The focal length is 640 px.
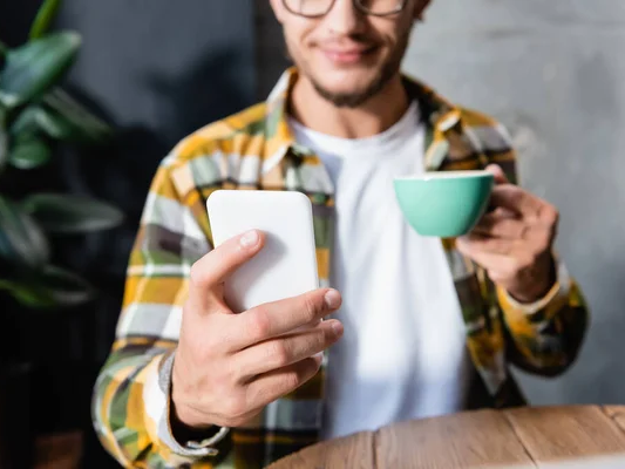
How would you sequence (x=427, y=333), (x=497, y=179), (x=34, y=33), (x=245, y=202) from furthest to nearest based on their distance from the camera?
1. (x=34, y=33)
2. (x=427, y=333)
3. (x=497, y=179)
4. (x=245, y=202)

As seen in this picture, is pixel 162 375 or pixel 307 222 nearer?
pixel 307 222

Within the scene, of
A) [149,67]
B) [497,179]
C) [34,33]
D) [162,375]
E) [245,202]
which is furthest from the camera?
[149,67]

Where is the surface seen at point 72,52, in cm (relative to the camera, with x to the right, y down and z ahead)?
(-49, -37, 132)

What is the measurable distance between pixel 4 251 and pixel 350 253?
0.71 metres

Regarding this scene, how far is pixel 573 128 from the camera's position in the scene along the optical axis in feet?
5.89

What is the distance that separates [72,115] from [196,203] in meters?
0.53

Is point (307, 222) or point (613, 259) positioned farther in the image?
point (613, 259)

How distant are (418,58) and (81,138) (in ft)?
3.04

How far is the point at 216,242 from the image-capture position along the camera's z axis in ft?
1.85

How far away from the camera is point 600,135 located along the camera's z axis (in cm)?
179

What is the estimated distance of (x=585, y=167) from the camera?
181cm

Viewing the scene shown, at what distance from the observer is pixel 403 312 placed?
41.6 inches

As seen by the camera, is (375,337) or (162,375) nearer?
(162,375)

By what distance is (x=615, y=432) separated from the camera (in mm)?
729

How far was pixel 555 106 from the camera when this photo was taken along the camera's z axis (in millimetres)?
1790

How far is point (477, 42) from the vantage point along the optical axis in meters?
1.76

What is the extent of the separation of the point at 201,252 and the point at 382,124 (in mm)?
420

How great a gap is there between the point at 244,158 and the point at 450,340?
0.47 meters

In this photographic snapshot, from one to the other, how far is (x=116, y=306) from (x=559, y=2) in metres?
1.45

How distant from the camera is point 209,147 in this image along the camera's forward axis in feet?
3.58

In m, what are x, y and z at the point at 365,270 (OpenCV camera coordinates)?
(0.09, 0.06, 1.07)

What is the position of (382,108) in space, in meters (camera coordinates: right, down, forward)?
(0.13, -0.23, 1.18)
